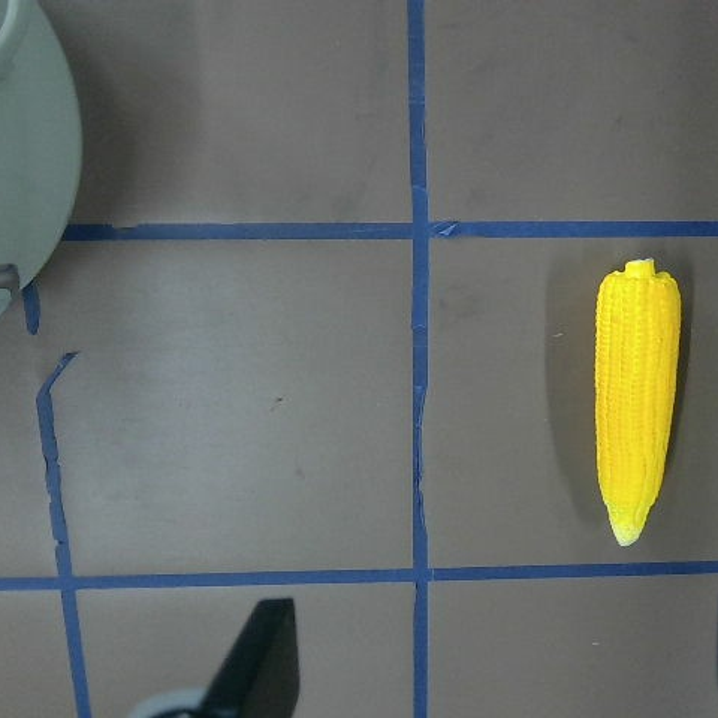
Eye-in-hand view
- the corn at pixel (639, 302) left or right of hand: right
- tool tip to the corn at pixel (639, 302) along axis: 26 cm
